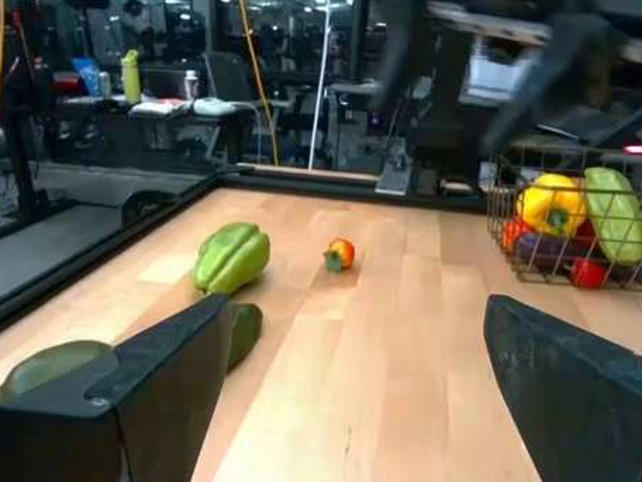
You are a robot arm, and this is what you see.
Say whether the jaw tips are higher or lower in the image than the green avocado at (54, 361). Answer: The jaw tips are higher in the image.
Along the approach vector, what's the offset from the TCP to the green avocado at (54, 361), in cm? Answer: Roughly 15.8cm ahead of the tips.
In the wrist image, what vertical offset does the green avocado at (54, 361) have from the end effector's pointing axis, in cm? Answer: A correction of 12.8cm down.
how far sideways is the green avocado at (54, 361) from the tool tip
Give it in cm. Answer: It comes to 19.0cm left.
